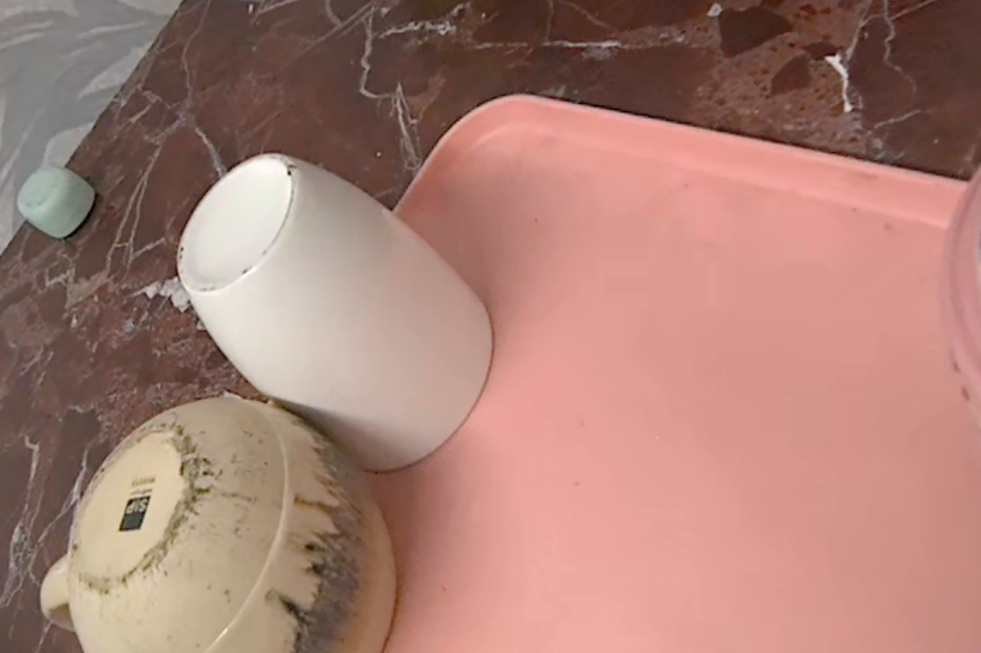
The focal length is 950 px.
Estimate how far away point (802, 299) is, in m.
0.301
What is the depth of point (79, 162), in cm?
67.5
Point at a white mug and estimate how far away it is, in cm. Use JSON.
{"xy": [344, 315], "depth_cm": 31.5}
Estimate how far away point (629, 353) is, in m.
0.328
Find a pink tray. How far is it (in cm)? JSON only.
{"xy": [710, 615], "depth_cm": 27.0}
